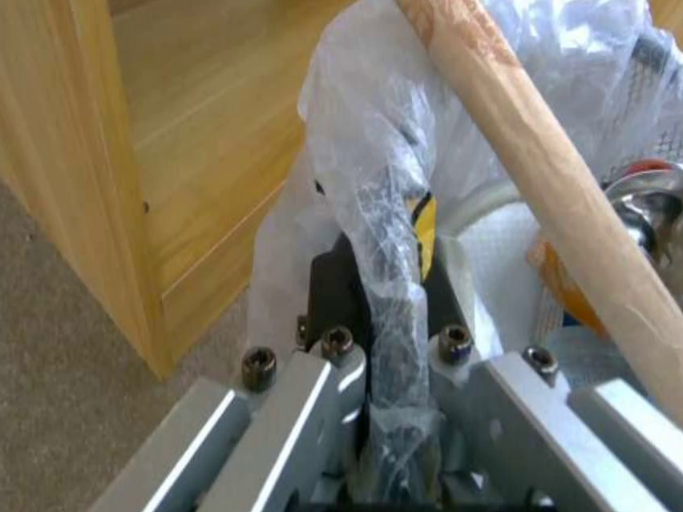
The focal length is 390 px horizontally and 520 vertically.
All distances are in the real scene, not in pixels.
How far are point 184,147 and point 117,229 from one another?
0.162 meters

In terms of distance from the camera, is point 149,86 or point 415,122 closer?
point 415,122

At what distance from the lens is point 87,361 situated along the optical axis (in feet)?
1.182

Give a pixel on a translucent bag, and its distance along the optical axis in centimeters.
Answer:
[384,120], 12.4 centimeters

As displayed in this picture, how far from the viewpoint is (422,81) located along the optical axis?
0.129 metres

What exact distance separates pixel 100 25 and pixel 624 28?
23.1 centimetres

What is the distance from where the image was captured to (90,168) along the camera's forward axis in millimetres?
230

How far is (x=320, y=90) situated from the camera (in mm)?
139

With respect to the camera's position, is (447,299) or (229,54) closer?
(447,299)

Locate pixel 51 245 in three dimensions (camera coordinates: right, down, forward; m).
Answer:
(-0.310, -0.008, 0.407)

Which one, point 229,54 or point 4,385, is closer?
point 4,385

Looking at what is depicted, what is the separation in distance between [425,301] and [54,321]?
40.1 centimetres

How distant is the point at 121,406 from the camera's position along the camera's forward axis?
0.349 m

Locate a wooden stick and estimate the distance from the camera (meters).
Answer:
(543, 169), 0.123 meters

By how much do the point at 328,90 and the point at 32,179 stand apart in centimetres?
33.9

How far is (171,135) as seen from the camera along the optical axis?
0.397 meters

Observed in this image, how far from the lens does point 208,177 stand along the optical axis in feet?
1.258

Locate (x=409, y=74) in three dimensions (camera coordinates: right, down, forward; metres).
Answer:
(0.022, -0.045, 0.128)

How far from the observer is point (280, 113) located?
45.5 cm
